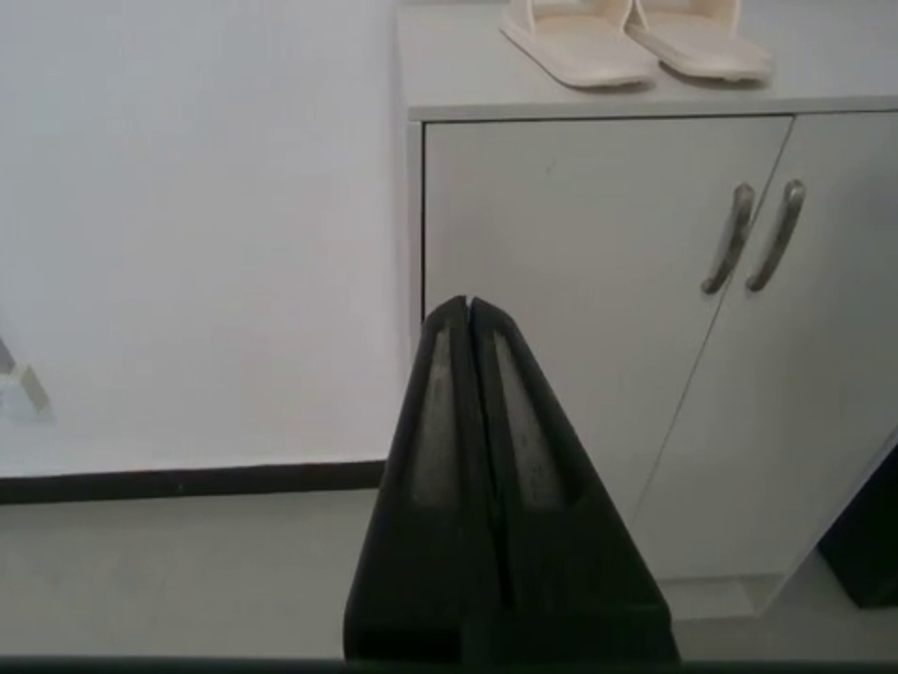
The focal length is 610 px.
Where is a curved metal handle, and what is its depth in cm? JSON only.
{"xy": [743, 195], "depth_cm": 41.7}
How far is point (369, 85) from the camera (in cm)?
61.7
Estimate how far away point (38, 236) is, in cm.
69.1
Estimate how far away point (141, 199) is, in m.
0.673
